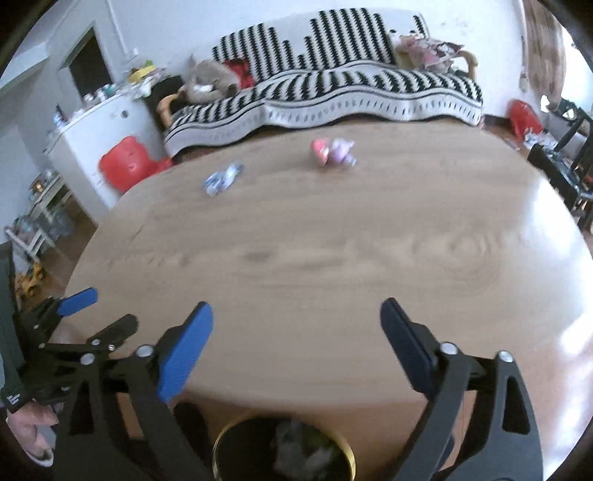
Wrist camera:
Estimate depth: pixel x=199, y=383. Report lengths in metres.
0.189 metres.
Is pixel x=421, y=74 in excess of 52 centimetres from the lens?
Yes.
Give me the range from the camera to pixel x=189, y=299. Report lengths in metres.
0.263 metres.
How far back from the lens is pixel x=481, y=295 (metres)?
0.177 metres.
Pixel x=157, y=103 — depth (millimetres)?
1236 millimetres.
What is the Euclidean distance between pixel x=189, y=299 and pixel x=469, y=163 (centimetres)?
51.2 centimetres.
